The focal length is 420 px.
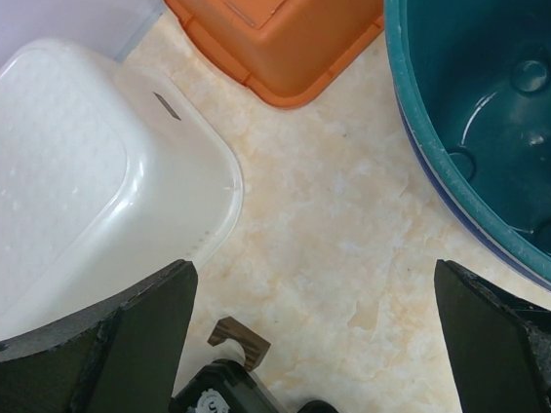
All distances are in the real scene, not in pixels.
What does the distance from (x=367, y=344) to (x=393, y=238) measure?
0.118 m

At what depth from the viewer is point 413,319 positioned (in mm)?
428

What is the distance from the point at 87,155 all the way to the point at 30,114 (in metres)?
0.083

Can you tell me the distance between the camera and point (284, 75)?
1.520ft

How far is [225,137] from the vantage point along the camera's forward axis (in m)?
0.528

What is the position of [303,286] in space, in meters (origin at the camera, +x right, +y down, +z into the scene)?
(0.033, 0.091, 0.473)

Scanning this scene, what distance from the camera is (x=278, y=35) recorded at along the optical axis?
0.413 m

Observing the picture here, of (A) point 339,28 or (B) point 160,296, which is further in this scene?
(A) point 339,28

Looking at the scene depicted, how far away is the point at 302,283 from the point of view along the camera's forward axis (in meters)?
0.473

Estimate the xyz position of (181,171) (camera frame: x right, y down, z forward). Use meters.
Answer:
(-0.092, -0.034, 0.431)

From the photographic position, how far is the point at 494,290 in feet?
0.349

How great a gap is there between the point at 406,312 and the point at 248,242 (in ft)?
0.643

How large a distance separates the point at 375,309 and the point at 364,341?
0.121 feet

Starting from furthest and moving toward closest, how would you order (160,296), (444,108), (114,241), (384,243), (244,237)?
(244,237) → (384,243) → (114,241) → (444,108) → (160,296)

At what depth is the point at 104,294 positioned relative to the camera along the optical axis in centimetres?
45.9

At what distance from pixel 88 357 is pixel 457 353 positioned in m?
0.099

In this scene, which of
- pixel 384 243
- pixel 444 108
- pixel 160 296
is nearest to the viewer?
pixel 160 296

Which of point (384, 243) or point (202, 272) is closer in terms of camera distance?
point (384, 243)

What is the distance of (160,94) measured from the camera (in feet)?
1.685

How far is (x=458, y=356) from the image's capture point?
11.9 centimetres

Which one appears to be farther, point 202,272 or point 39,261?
point 202,272

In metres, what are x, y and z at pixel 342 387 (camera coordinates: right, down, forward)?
(0.073, 0.196, 0.445)

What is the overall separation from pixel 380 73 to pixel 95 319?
1.458 ft
